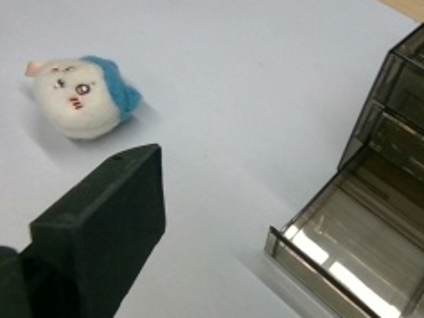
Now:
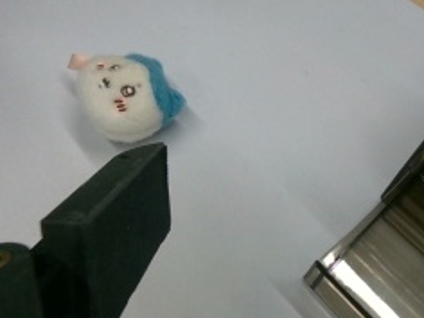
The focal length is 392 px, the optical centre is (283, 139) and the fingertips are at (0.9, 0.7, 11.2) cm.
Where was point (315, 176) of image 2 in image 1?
[273, 156]
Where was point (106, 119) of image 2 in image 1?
[63, 117]
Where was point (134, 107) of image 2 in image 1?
[89, 103]
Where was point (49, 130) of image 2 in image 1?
[10, 135]
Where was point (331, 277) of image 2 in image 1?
[292, 246]
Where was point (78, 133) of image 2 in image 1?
[38, 135]
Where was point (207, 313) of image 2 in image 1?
[173, 289]
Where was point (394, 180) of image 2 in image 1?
[346, 151]
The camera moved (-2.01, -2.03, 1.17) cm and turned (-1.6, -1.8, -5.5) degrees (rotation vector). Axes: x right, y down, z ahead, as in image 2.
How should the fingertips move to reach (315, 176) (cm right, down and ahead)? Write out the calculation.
In image 1: (273, 156)
Lens distortion: small
Without the rotation = (273, 156) rotated by (1.6, 1.8, 5.5) degrees = (284, 145)
Shift in x = 284 − 315 = -31 px
Pixels from centre = 284 − 283 = 1 px
Depth = (focal length × move right − pixels from centre × move ahead) ÷ shift = (392 × (-2.01) − 1 × 1.17) ÷ (-31) = (-787.92 − 1.17) ÷ (-31) = -789.09 ÷ (-31) = 25.5 cm
Right of the camera = (x − centre x) × depth ÷ focal length = (315 − 283) × 25.5 ÷ 392 = 2.1 cm
Down from the camera = (y − centre y) × depth ÷ focal length = (176 − 139) × 25.5 ÷ 392 = 2.4 cm
Offset = (right, down, depth) − fingertips = (2.1, 2.4, 25.5) − (0.9, 0.7, 11.2) = (1.2, 1.7, 14.3) cm
Between the fingers? no
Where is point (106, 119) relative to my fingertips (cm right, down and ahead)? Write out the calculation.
In image 1: (63, 117)
Lens distortion: small
Without the rotation = (63, 117) rotated by (1.6, 1.8, 5.5) degrees = (82, 86)
Shift in y = 86 − 119 = -33 px
Pixels from centre = 86 − 139 = -53 px
Depth = (focal length × move down − pixels from centre × move ahead) ÷ shift = (392 × (-2.03) − (-53) × 1.17) ÷ (-33) = (-795.76 − (-62.01)) ÷ (-33) = -733.75 ÷ (-33) = 22.2 cm
Right of the camera = (x − centre x) × depth ÷ focal length = (106 − 283) × 22.2 ÷ 392 = -10.0 cm
Down from the camera = (y − centre y) × depth ÷ focal length = (119 − 139) × 22.2 ÷ 392 = -1.1 cm
Offset = (right, down, depth) − fingertips = (-10.0, -1.1, 22.2) − (0.9, 0.7, 11.2) = (-10.9, -1.8, 11.0) cm
Between the fingers? no
